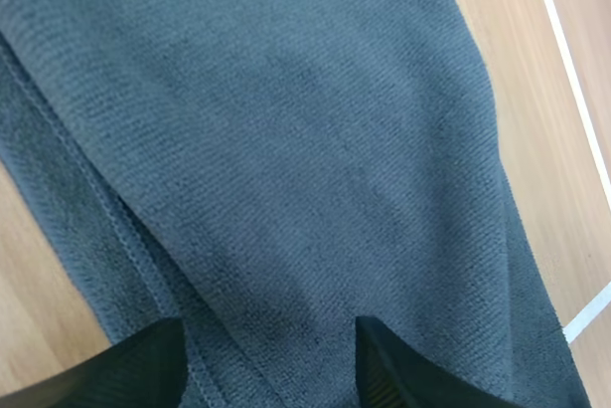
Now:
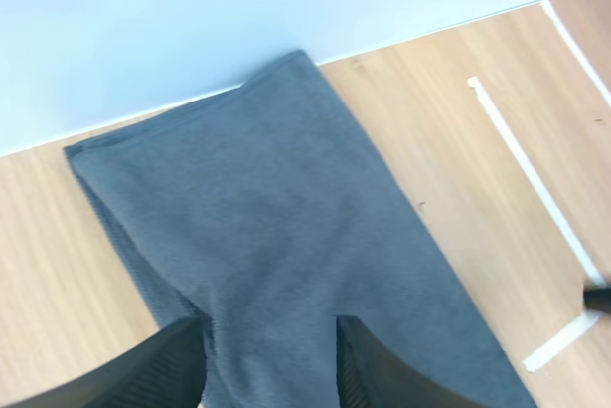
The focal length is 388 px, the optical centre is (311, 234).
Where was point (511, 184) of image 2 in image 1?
[564, 112]
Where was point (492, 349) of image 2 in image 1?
[547, 321]
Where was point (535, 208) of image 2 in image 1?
[583, 148]
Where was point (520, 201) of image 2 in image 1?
[571, 136]
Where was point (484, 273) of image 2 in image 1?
[532, 220]
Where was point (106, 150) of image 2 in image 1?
out of view
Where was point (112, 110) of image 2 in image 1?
out of view
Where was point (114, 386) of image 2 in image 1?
on the gripper
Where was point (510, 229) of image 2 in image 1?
[559, 169]
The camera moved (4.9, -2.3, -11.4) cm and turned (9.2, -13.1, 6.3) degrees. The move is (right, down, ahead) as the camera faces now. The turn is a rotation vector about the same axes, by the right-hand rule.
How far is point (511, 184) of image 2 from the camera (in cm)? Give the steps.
In image 1: (564, 112)
Lens distortion: small
Corrected for the turn = (564, 112) rotated by (-9.2, 13.1, -6.3) degrees = (683, 125)
Parallax in x = 683 − 511 = 172 px
Pixels from centre = 683 − 311 = 372 px
Depth = (focal length × move right − pixels from centre × move ahead) / parallax = (388 × 4.9 − 372 × (-11.4)) / 172 = (1901.2 − (-4240.8)) / 172 = 6142 / 172 = 35.7 cm
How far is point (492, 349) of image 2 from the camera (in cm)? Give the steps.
In image 1: (547, 321)
Lens distortion: small
Corrected for the turn = (547, 321) rotated by (-9.2, 13.1, -6.3) degrees = (724, 376)
Parallax in x = 724 − 492 = 232 px
Pixels from centre = 724 − 311 = 413 px
Depth = (focal length × move right − pixels from centre × move ahead) / parallax = (388 × 4.9 − 413 × (-11.4)) / 232 = (1901.2 − (-4708.2)) / 232 = 6609.4 / 232 = 28.5 cm
